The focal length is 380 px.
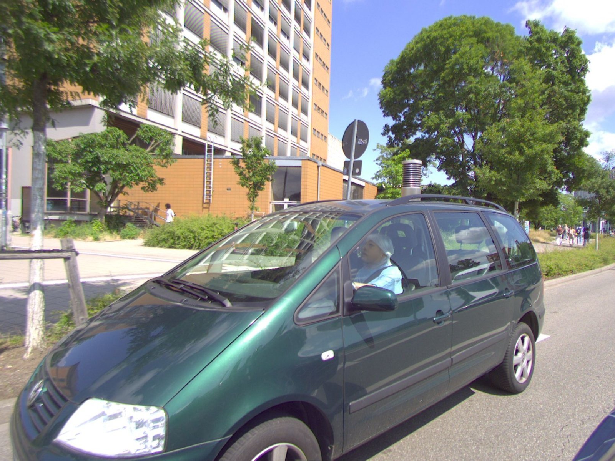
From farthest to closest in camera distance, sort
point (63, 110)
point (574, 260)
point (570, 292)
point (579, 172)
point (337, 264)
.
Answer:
point (579, 172)
point (574, 260)
point (570, 292)
point (63, 110)
point (337, 264)

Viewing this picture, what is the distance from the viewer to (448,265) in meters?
3.75

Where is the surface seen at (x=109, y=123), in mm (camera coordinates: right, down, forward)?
(-2550, -1328, 4949)

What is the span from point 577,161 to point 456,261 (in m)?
33.4

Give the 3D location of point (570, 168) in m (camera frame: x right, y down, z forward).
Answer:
(21.38, -4.82, 30.63)

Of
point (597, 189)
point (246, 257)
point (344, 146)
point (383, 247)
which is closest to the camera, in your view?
point (383, 247)

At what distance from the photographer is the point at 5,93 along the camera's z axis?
3.61 metres

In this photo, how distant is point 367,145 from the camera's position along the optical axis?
18.9 feet

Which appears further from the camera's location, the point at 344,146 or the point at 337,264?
the point at 344,146

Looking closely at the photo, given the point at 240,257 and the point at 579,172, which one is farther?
the point at 579,172

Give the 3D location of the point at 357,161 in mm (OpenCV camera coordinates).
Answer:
(777, -1044, 5929)

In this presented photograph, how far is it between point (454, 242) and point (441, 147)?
33.3 m

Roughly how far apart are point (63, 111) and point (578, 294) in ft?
34.4

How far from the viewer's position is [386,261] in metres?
4.40

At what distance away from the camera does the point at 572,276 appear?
11661mm

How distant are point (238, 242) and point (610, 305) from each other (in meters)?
7.98

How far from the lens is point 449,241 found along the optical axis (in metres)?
2.96

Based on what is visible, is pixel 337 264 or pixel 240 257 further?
pixel 337 264

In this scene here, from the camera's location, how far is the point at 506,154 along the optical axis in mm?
10591

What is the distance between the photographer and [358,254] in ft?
11.7

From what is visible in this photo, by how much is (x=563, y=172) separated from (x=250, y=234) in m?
36.9

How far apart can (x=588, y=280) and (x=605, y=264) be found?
5.32 m

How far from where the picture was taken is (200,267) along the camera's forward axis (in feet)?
10.3
